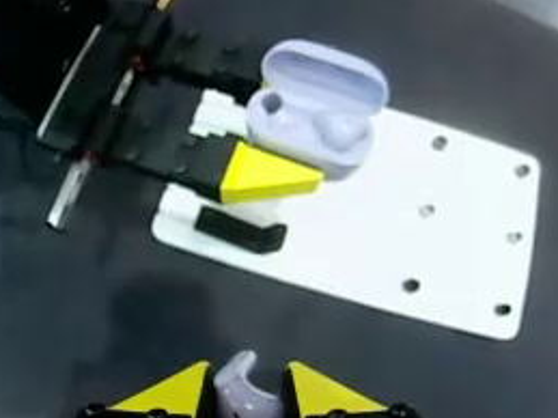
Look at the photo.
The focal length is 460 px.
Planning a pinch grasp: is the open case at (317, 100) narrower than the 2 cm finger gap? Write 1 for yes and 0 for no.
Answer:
0
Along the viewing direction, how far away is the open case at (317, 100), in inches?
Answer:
Maybe 6.7 in.
